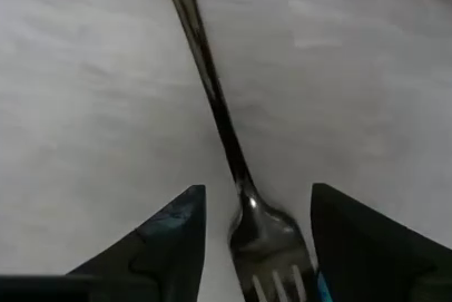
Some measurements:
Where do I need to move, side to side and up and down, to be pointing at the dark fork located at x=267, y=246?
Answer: Right 0.005 meters and down 0.018 meters
